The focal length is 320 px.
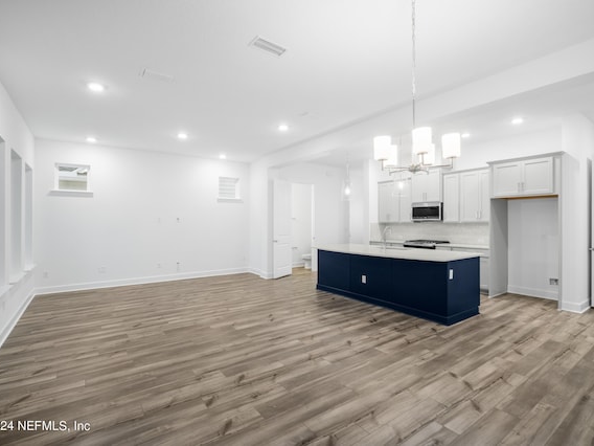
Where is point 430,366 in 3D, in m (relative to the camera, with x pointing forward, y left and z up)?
(2.86, -1.22, -1.31)

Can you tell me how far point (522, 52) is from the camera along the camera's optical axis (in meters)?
2.85

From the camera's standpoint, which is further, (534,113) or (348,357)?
(534,113)

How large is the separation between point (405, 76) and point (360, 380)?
3040 mm

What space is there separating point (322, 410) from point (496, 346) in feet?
7.26

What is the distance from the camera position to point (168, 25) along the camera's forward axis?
2628mm

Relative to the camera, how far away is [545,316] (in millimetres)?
4300

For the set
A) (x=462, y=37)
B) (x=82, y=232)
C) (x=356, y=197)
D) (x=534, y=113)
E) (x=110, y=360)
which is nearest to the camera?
(x=462, y=37)

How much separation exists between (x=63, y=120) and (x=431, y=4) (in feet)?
17.8

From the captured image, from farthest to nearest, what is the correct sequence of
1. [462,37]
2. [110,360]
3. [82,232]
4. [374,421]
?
[82,232] → [110,360] → [462,37] → [374,421]

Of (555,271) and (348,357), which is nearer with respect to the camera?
(348,357)

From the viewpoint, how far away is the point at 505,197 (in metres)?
5.22

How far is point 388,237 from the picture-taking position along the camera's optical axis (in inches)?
310

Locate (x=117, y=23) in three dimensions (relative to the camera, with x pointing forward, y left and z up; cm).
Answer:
(261, 142, 158)

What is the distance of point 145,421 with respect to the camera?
7.20 ft

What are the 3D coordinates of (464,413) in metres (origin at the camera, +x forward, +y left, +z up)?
(2.18, -1.17, -1.32)

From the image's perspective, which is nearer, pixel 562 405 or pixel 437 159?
pixel 562 405

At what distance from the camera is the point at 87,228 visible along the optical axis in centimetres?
659

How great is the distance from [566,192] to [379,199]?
3.87m

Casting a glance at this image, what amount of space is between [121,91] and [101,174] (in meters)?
3.41

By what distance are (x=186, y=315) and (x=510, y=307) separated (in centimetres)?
489

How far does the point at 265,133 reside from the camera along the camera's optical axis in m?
5.76

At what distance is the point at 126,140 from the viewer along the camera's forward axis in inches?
251
